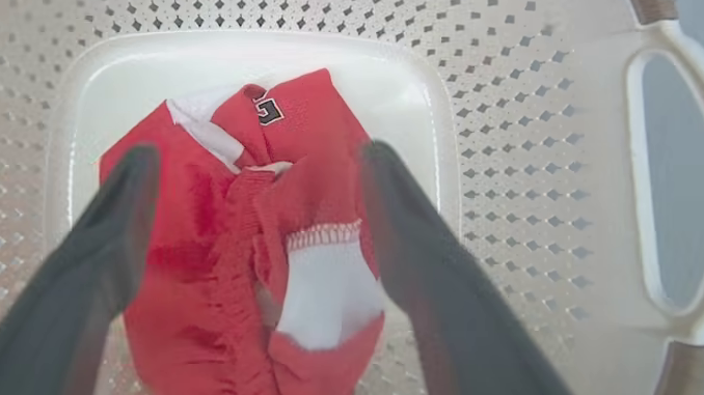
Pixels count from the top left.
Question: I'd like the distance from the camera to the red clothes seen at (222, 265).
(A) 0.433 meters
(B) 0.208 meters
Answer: (B) 0.208 meters

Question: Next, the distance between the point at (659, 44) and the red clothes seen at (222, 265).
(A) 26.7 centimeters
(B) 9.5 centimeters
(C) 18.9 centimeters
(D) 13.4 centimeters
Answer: (C) 18.9 centimeters

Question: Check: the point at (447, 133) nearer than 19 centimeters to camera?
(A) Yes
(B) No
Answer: (B) No

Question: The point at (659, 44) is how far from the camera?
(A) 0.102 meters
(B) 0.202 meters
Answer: (B) 0.202 meters

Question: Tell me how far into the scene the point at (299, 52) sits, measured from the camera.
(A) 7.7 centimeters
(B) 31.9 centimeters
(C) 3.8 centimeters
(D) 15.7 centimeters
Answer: (B) 31.9 centimeters

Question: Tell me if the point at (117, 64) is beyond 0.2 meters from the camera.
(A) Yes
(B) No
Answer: (A) Yes

